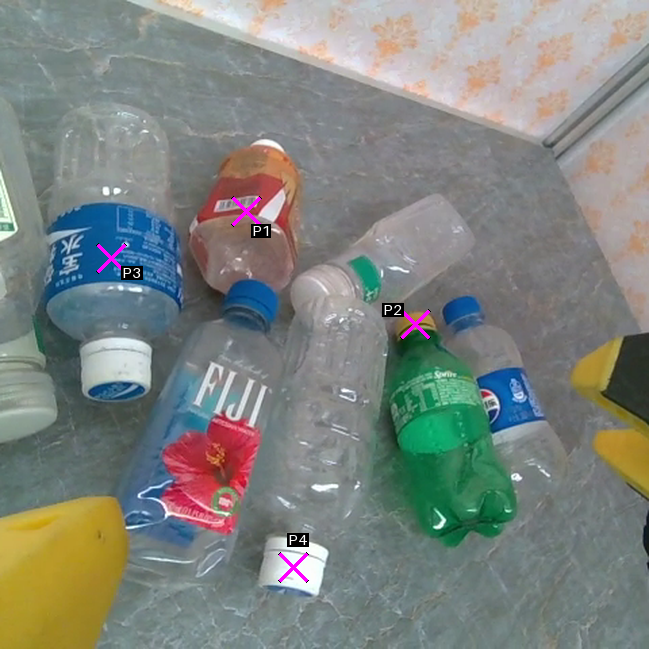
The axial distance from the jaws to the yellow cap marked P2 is 28.4 cm.
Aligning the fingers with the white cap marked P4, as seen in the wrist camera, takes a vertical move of 13.5 cm down.
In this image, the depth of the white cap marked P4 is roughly 24.5 cm.
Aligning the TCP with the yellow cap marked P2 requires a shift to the right.
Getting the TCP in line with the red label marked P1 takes 7.6 cm left and 0.0 cm up.
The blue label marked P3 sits 20.5 cm from the gripper's fingertips.
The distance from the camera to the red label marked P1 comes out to 29.6 cm.
